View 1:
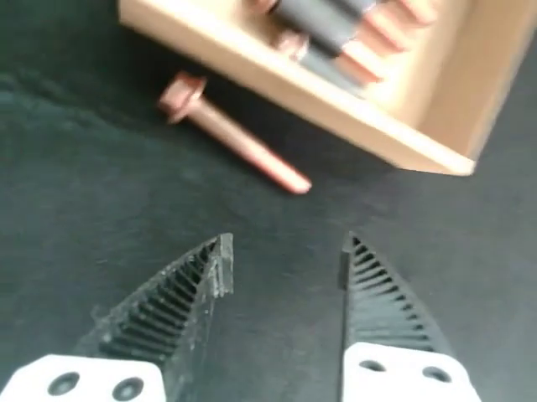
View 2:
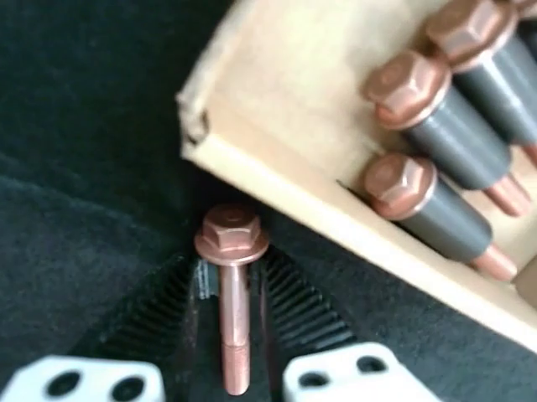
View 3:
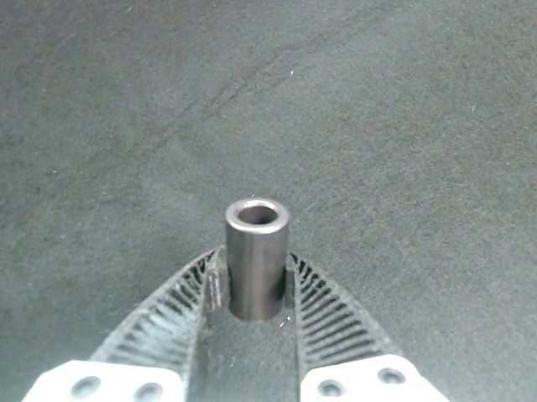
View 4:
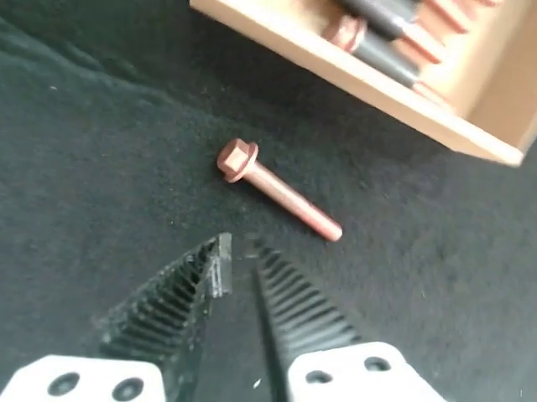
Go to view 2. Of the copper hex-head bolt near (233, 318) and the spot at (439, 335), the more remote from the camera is the spot at (439, 335).
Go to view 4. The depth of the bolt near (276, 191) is 172 millimetres.
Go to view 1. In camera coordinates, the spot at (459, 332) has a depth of 218 millimetres.
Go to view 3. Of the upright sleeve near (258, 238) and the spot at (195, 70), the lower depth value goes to the upright sleeve near (258, 238).
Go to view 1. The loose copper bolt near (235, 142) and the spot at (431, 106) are 109 millimetres apart.
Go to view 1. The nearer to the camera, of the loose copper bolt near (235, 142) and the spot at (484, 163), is the loose copper bolt near (235, 142).
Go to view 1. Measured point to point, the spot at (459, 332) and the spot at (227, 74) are 189 millimetres apart.
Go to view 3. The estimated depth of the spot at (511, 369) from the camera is 154 millimetres.
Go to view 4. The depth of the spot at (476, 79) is 186 millimetres.
